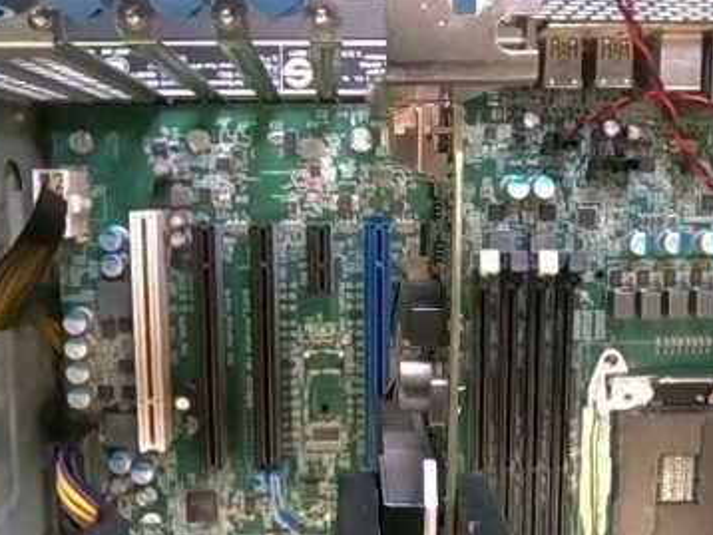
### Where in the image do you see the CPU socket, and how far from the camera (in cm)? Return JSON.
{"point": [674, 472], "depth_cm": 29.8}

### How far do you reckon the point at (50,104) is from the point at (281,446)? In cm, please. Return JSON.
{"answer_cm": 15.0}

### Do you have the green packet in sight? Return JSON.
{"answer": false}

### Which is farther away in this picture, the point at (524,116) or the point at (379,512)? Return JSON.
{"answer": "point at (524,116)"}

